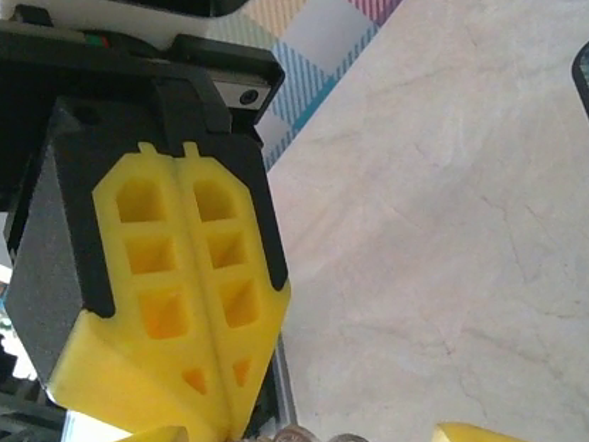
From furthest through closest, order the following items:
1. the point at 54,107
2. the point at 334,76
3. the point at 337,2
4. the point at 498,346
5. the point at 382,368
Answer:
the point at 334,76
the point at 337,2
the point at 382,368
the point at 498,346
the point at 54,107

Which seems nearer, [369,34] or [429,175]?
[429,175]

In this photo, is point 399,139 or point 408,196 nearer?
point 408,196

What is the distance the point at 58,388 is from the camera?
0.114 m

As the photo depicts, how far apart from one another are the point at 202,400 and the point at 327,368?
0.358 m

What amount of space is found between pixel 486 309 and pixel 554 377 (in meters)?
0.067

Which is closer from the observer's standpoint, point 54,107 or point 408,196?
point 54,107

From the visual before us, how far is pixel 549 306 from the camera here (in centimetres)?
31.3

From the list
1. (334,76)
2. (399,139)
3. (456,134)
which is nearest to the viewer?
(456,134)

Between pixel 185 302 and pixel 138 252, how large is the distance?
0.014 meters

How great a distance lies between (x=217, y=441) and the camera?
11.1cm

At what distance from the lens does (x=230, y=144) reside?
5.30 inches

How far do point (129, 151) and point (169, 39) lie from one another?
1.81 inches

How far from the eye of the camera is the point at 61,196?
0.106 m

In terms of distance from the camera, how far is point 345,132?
619 mm

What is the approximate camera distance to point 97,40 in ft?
0.432

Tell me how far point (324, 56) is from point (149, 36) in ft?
2.045

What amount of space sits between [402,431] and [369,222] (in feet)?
0.647

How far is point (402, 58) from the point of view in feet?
1.937

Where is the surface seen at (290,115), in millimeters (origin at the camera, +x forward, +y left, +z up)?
(781, 6, 145)

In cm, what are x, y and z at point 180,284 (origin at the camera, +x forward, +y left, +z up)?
(11.4, 2.3, -1.3)

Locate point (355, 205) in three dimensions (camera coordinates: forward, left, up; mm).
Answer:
(533, -58, 15)

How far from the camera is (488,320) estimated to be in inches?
13.49
